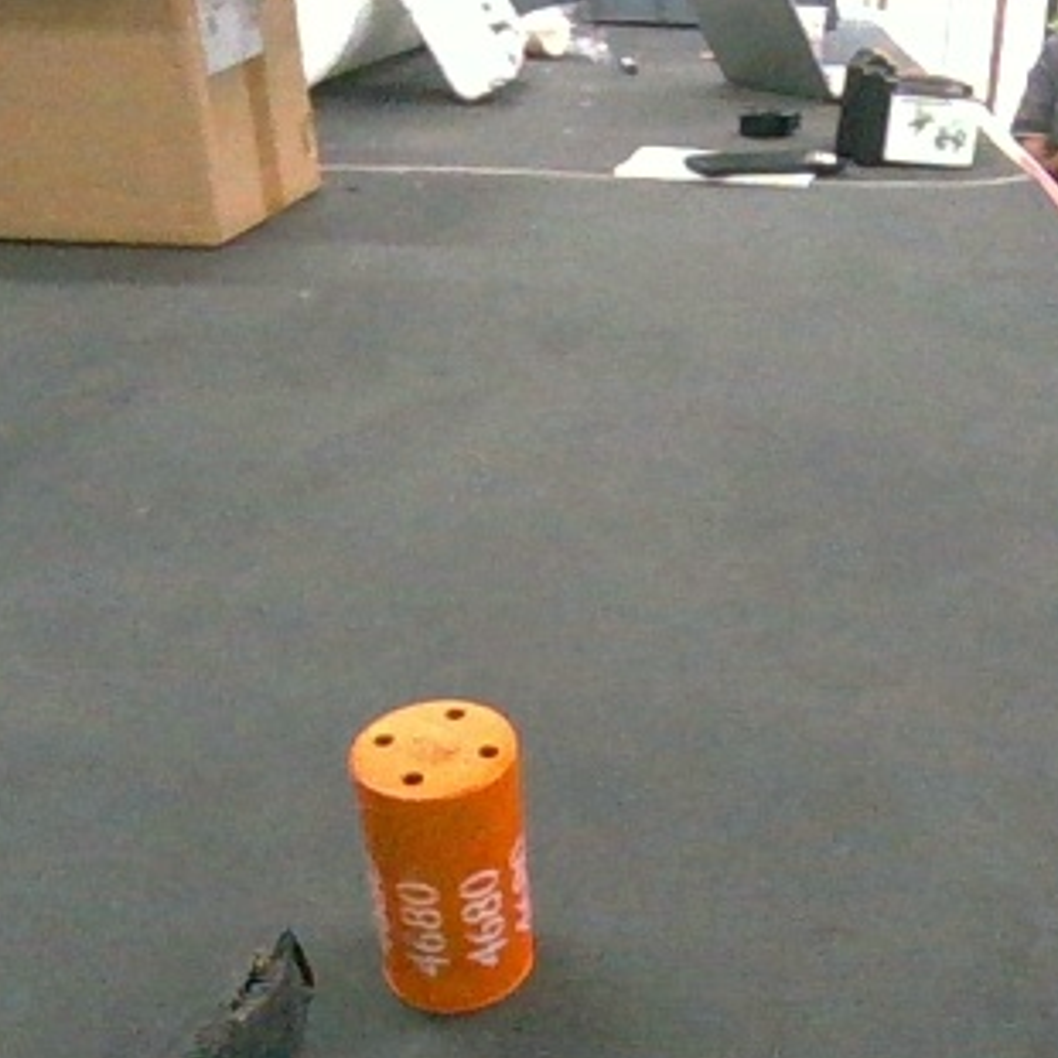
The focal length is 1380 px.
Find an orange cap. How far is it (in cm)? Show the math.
Location: (441, 858)
Opposite edges: (429, 700), (458, 1016)
Apparent size = √((458 − 429)² + (1016 − 700)²) = 317 px
True size ≈ 9.2 cm
Depth = focal length × true size / apparent size = 1380 × 9.2 / 317 = 40.1 cm
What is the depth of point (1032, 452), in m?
0.81
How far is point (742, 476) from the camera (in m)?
0.77
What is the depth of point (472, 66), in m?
1.88
